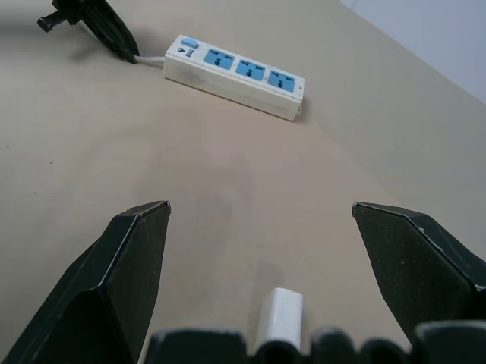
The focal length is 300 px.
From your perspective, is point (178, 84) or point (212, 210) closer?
point (212, 210)

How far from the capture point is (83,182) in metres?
0.256

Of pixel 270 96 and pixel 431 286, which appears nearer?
pixel 431 286

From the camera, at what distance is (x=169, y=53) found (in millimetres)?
343

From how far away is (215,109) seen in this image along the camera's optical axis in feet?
1.180

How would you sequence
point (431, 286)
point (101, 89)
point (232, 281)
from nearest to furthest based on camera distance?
point (431, 286)
point (232, 281)
point (101, 89)

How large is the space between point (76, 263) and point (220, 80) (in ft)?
1.056

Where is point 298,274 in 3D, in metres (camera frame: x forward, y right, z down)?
(0.259, 0.052, 0.081)

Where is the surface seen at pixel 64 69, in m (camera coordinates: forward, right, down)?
(0.329, -0.193, -0.123)

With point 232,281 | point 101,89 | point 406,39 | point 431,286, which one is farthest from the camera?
point 406,39

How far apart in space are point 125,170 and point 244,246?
0.421ft

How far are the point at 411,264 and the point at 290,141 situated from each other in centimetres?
29.8

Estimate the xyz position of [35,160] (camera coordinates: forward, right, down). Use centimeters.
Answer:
(25.7, -17.5, -1.8)

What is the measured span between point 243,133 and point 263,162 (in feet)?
0.147

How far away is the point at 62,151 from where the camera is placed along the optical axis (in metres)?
0.269

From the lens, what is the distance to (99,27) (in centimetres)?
34.1

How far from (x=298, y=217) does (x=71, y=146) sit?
0.735 feet

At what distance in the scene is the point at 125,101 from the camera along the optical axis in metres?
0.325

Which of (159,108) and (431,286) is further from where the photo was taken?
(159,108)

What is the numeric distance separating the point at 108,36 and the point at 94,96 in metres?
0.084

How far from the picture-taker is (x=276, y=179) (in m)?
0.318

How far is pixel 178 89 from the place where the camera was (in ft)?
1.186

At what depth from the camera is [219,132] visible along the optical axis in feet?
1.108
